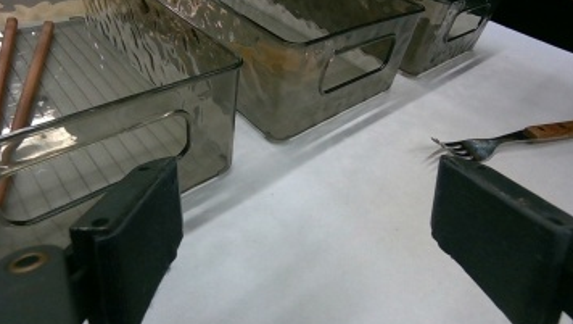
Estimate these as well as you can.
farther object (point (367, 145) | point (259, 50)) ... point (367, 145)
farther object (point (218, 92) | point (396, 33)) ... point (396, 33)
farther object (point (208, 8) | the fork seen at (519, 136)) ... the fork seen at (519, 136)
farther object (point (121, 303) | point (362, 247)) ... point (362, 247)
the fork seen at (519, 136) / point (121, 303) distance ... 0.32m
